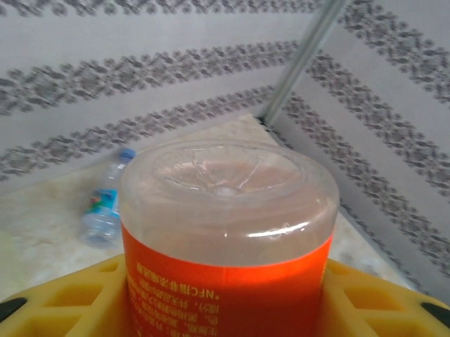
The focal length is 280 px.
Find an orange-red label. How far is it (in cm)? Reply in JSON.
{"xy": [181, 298], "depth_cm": 6.0}
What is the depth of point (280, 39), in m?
0.619
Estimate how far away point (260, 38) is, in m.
0.575
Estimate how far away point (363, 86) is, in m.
0.627
